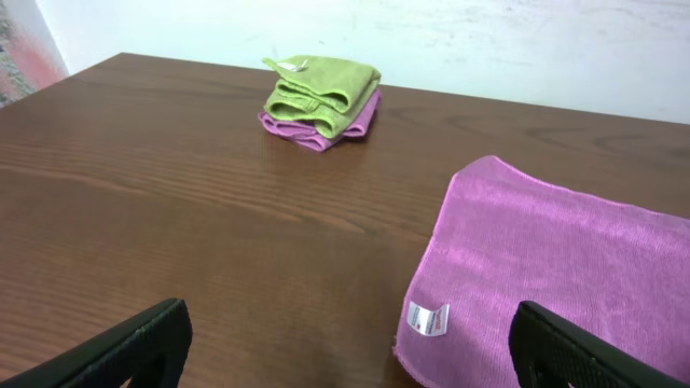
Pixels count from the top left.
> The small white tag located at (x=427, y=321): still ahead of the fingertips after they advance 8 inches in the direction they face? Yes or no?
no
> How far across, left or right, is the small white tag located at (x=427, y=321) from the jaws? Answer in inches. Use a full sentence.
For the fingers to line up with the small white tag located at (x=427, y=321), the hand should shift 2.4 inches to the right.
> Is the cloth located at (x=566, y=249) still farther away than 4 inches along the line the tool tip is pointing? Yes or no?
yes
> The cloth located at (x=566, y=249), left or right of the fingertips, and how much? Answer in inches. Use a full sentence.
Seen from the wrist camera, the cloth located at (x=566, y=249) is offset from the fingertips by 8.1 inches to the right.
